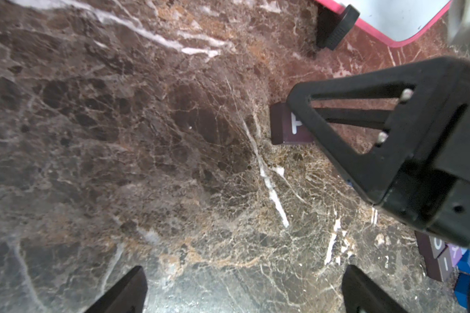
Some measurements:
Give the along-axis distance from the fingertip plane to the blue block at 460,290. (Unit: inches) 4.6 inches
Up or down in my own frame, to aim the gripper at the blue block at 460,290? down
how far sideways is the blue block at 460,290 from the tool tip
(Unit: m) 0.295 metres to the right
